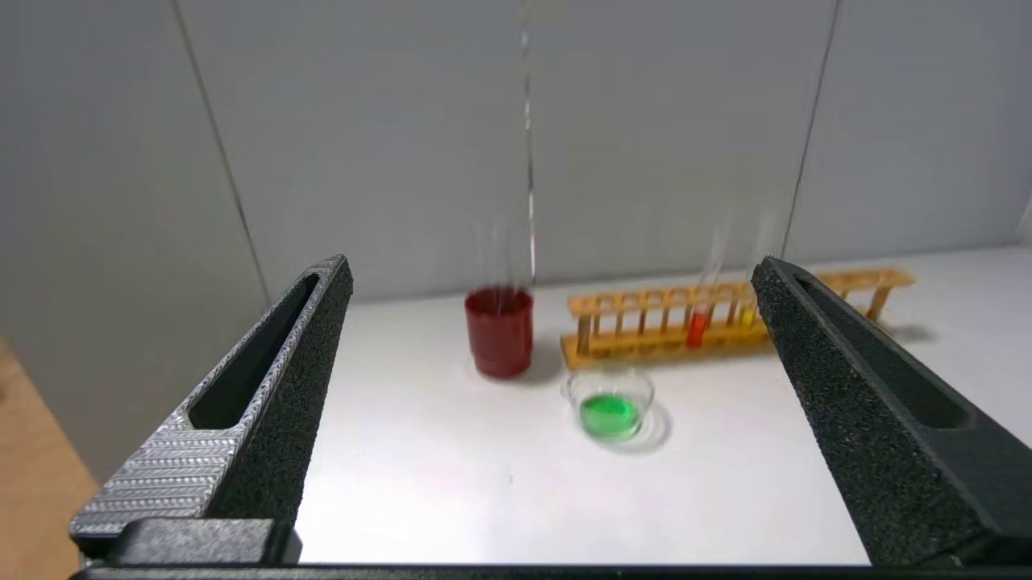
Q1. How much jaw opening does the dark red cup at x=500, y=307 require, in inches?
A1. 2.9 in

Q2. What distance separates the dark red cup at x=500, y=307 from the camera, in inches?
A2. 24.8 in

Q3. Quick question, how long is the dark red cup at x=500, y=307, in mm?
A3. 107 mm

